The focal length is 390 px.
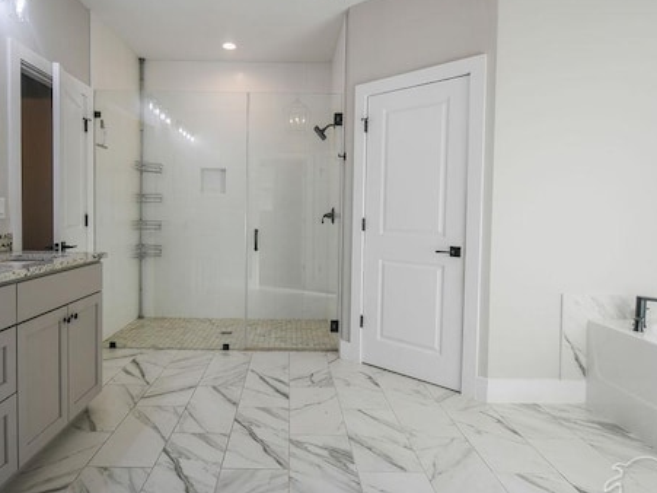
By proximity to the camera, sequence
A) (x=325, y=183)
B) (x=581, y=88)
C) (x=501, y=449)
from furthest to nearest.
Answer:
(x=325, y=183) → (x=581, y=88) → (x=501, y=449)

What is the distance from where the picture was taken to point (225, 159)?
3754 mm

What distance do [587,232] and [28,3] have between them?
12.0 feet

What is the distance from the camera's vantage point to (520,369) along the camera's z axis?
253 cm

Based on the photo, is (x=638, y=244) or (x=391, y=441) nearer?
(x=391, y=441)

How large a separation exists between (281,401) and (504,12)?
2.67 metres

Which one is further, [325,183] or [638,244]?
[325,183]

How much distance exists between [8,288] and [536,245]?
2674 mm

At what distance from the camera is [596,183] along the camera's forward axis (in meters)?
2.49

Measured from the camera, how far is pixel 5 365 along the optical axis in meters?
1.33

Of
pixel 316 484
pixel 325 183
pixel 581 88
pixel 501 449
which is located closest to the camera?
pixel 316 484

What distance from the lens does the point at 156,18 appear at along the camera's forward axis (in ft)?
10.1

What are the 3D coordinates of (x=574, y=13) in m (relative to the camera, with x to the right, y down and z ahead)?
(1.45, -1.39, 2.41)

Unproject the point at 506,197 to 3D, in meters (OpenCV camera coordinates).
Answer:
(1.07, -0.30, 2.47)

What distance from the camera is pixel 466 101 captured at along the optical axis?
2509mm

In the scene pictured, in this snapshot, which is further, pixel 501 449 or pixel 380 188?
pixel 380 188

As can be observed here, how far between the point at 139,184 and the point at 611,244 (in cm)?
380

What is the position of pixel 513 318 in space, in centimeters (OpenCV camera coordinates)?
(112, 44, 252)

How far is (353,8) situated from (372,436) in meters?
2.91

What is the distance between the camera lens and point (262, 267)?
3805 mm

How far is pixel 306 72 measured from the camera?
4139mm

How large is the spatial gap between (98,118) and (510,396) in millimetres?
3629

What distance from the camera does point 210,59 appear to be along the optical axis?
3.97 metres
